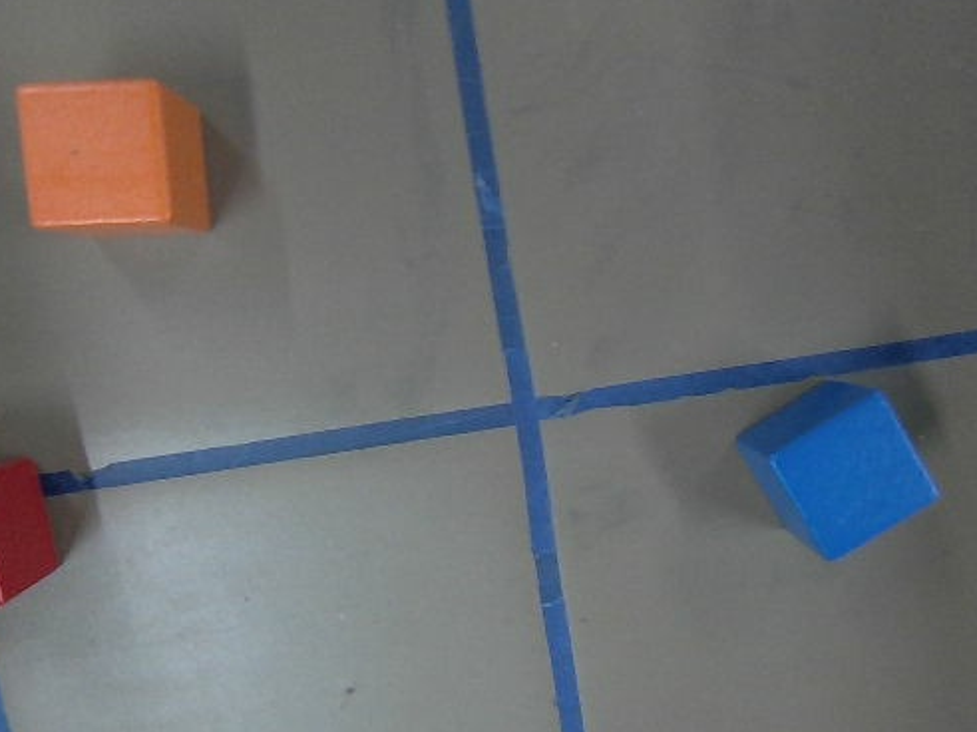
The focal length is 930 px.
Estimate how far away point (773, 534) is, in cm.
40.0
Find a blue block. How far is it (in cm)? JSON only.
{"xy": [836, 462], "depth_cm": 34.5}
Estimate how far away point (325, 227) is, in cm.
37.3
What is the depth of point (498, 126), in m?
0.37
